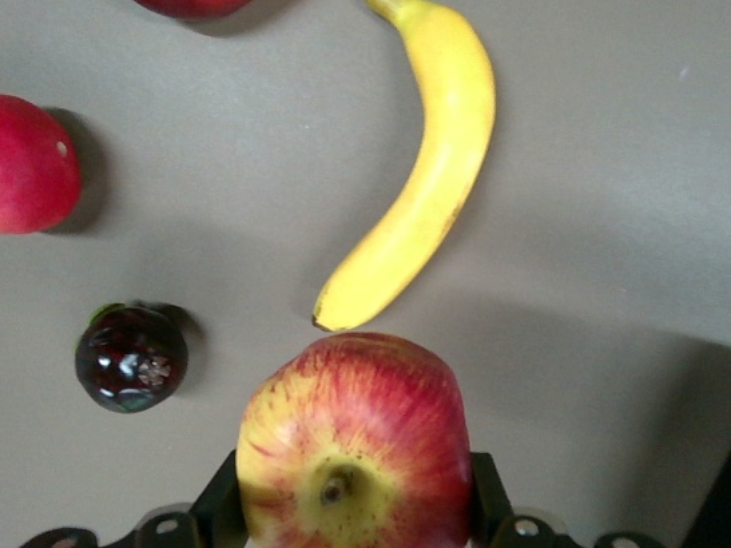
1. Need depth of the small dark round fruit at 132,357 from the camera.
I'd estimate 29.2 cm.
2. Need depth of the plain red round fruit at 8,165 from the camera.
I'd estimate 26.6 cm.
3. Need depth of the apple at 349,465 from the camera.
I'd estimate 12.9 cm.
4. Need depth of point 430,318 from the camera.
I'd estimate 32.0 cm.
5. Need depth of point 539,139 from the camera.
I'd estimate 29.2 cm.
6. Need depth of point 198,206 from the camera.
I'd estimate 32.1 cm.
